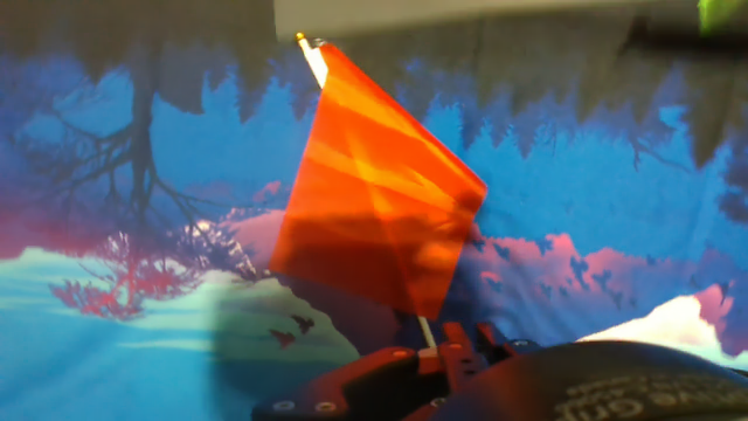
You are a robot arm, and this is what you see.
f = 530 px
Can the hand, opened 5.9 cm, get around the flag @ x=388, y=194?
No
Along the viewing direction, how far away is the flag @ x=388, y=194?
The camera is 40.9 cm from the flag @ x=388, y=194.
